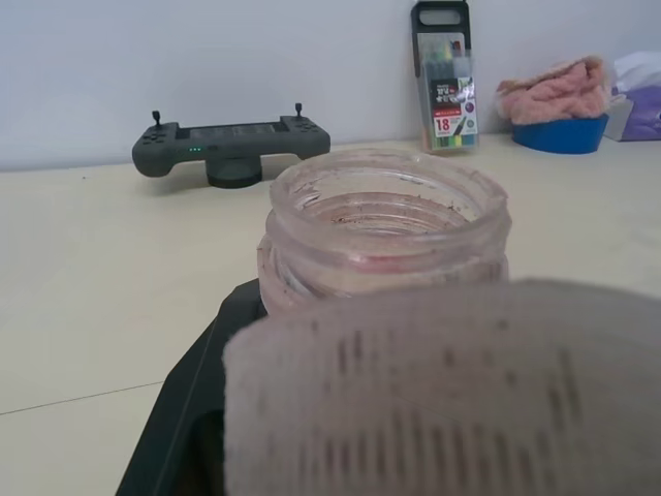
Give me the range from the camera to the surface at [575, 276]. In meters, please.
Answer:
about 0.309 m
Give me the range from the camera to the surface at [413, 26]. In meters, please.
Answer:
about 0.536 m
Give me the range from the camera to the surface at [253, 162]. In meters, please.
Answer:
about 0.457 m
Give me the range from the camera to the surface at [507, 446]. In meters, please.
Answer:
about 0.045 m
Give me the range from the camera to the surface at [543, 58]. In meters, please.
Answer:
about 0.604 m
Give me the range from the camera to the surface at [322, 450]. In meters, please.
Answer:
about 0.047 m
